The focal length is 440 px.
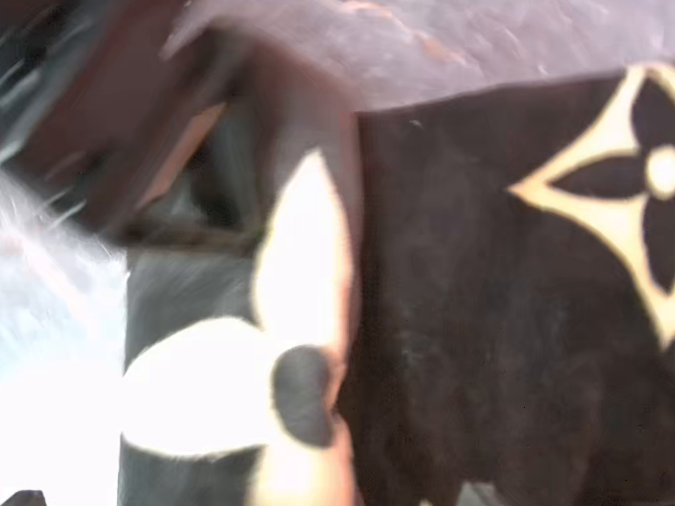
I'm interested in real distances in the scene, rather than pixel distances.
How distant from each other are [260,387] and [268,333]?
0.055ft

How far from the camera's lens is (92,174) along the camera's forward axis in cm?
9.2

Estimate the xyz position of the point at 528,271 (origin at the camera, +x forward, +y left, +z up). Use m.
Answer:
(0.244, -0.091, -0.009)

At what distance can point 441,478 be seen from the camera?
205 mm

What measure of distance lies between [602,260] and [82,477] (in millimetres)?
278

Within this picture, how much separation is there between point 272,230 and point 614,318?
0.18 m

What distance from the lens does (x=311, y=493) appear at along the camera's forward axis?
0.13 meters

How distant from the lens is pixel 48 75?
0.09 metres

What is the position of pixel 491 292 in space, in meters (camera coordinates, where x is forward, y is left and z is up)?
(0.239, -0.073, -0.019)

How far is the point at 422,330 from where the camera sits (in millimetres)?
226

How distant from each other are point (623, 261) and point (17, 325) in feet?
1.05

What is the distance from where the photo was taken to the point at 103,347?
0.721ft

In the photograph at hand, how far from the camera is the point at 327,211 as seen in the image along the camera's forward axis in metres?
0.18

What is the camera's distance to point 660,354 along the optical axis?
24.0 cm

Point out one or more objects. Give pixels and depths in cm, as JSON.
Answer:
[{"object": "star motif", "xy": [666, 173], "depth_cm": 27.4}]

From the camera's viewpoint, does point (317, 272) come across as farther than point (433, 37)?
No

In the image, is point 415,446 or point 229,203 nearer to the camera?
point 229,203

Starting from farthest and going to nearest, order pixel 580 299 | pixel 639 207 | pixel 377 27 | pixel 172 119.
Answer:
pixel 377 27, pixel 639 207, pixel 580 299, pixel 172 119
